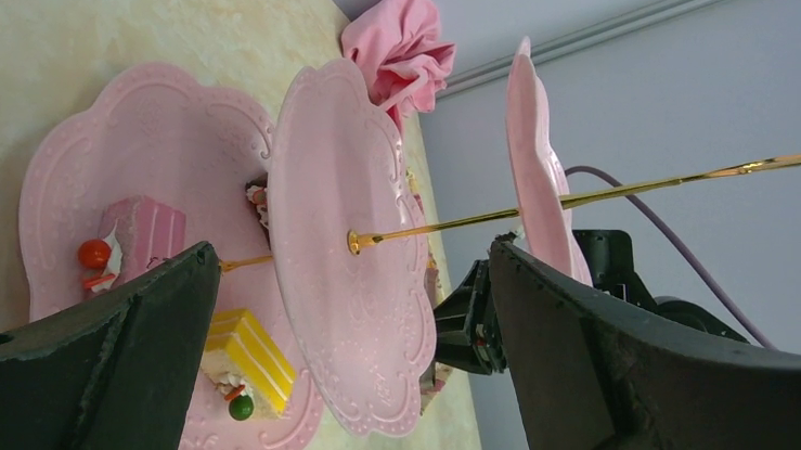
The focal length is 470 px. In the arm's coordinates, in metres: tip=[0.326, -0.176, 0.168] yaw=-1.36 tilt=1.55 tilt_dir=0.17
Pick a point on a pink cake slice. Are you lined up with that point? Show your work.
Pink cake slice: pixel (151, 221)
Spot straight below the gripper: (61, 336)
Offset right in the picture ≈ 0.007 m
Offset up in the picture ≈ 0.055 m
Picture right, in the arm's axes = (cos(yaw), sin(yaw)) = (cos(-1.36), sin(-1.36)) = (0.209, -0.978)
Picture up, in the arm's axes = (-sin(yaw), cos(yaw)) = (0.978, 0.209)
Move = offset right * picture right + offset up * picture up = 0.007 * (0.209, -0.978) + 0.055 * (0.978, 0.209) = (0.055, 0.005) m
Goal = tip + move = (0.326, -0.176) + (0.055, 0.005) = (0.381, -0.171) m
Length of the move = sqrt(0.055^2 + 0.005^2) = 0.055 m
Lined up (within 0.02 m)? 0.055 >= 0.02, so no
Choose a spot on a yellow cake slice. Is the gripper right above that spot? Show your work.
Yellow cake slice: pixel (244, 358)
Spot straight below the gripper: (61, 336)
Offset right in the picture ≈ 0.090 m
Offset up in the picture ≈ 0.011 m (measured in the arm's xy plane; from this camera angle, the point appears below the landing spot)
Picture right, in the arm's axes = (cos(yaw), sin(yaw)) = (cos(-1.36), sin(-1.36)) = (0.209, -0.978)
Picture up, in the arm's axes = (-sin(yaw), cos(yaw)) = (0.978, 0.209)
Move = offset right * picture right + offset up * picture up = 0.090 * (0.209, -0.978) + 0.011 * (0.978, 0.209) = (0.030, -0.086) m
Goal = tip + move = (0.326, -0.176) + (0.030, -0.086) = (0.356, -0.262) m
Length of the move = sqrt(0.030^2 + (-0.086)^2) = 0.091 m
Lined up (within 0.02 m)? 0.091 >= 0.02, so no
